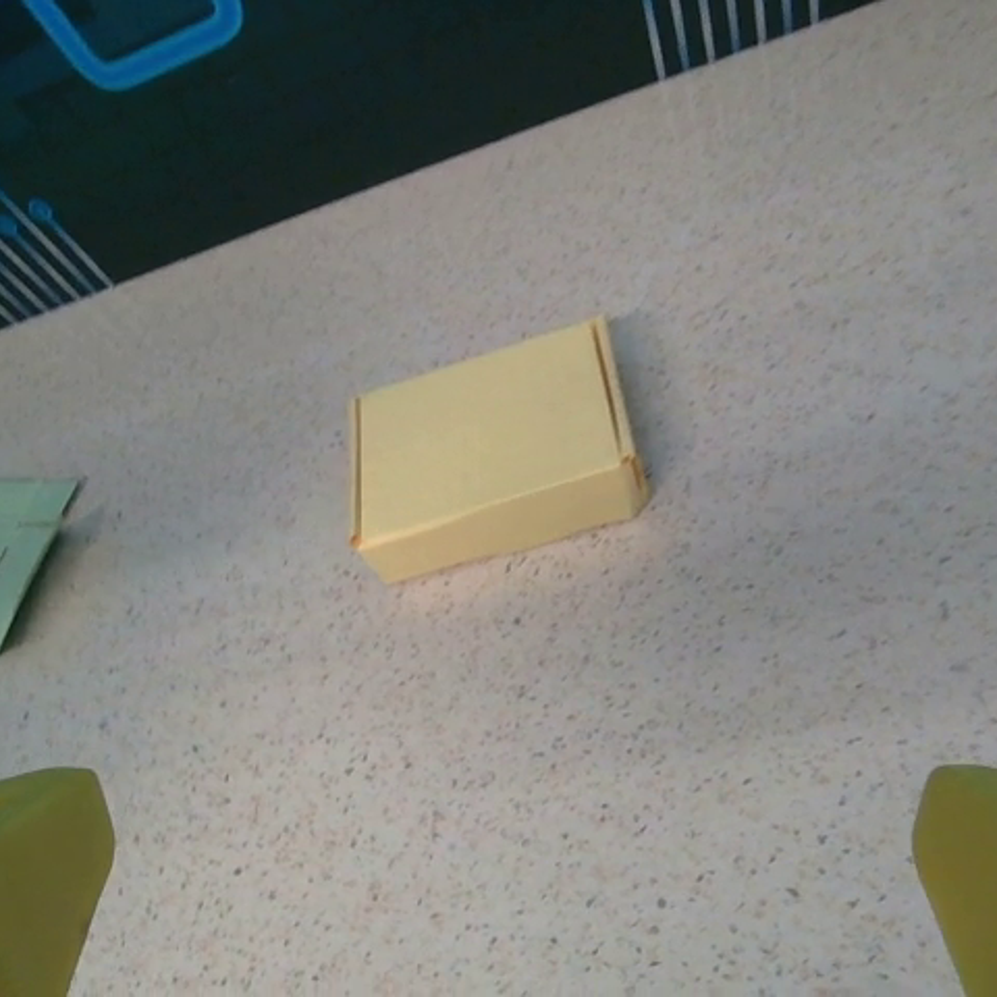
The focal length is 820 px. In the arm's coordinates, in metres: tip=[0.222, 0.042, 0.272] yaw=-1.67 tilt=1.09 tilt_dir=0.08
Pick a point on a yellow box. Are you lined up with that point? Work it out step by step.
Yellow box: pixel (501, 451)
Spot straight below the gripper: (747, 980)
Offset right in the image ≈ -0.078 m
Offset up in the image ≈ 0.234 m
Image right, in the arm's axes = (cos(yaw), sin(yaw)) = (cos(-1.67), sin(-1.67)) = (-0.099, -0.995)
Image up, in the arm's axes = (-sin(yaw), cos(yaw)) = (0.995, -0.099)
Move = offset right × image right + offset up × image up = -0.078 × (-0.099, -0.995) + 0.234 × (0.995, -0.099) = (0.241, 0.054) m
Goal = tip + move = (0.222, 0.042) + (0.241, 0.054) = (0.463, 0.096) m
Distance to move = √(0.241² + 0.054²) = 0.247 m
Lined up (within 0.02 m)? 0.247 ≥ 0.02, so no
